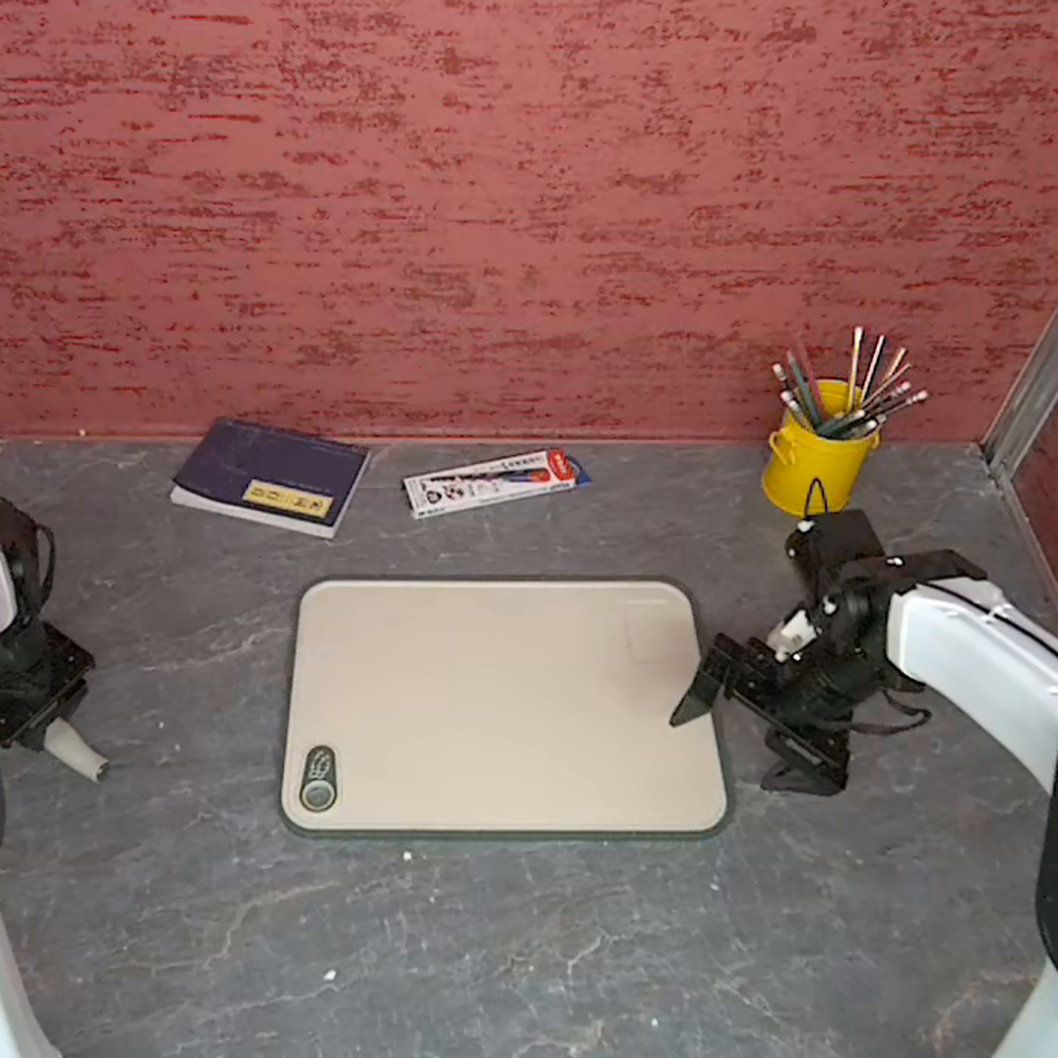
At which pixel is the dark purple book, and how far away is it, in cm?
(280, 479), 118.9 cm
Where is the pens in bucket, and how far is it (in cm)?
(878, 383), 110.5 cm
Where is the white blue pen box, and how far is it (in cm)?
(522, 475), 118.7 cm
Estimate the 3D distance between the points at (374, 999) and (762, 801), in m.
0.38
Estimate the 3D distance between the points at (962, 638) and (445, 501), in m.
0.62
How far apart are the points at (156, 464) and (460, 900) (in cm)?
59.6
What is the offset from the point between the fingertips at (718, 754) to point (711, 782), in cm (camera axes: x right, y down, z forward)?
0.7, 3.4, 5.2
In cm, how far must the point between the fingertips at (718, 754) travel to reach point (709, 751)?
7.1
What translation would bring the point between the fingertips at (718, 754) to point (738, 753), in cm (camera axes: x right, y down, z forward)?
3.7, 1.3, 7.4
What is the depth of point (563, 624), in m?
1.08
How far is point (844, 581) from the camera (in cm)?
71.3
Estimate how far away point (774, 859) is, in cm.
93.0
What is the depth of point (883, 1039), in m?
0.84
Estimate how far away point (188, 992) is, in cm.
85.7
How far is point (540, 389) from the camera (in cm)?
121.0
